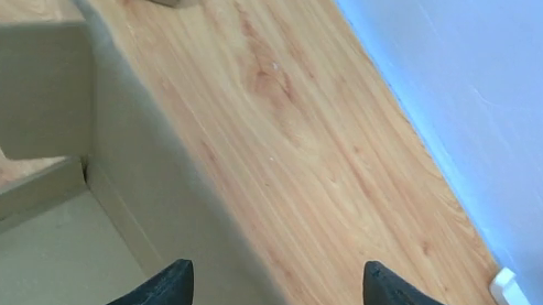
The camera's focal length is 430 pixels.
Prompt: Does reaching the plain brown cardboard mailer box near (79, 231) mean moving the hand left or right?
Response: Left.

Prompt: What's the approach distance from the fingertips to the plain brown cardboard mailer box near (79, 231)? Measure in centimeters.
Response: 15.3 cm.

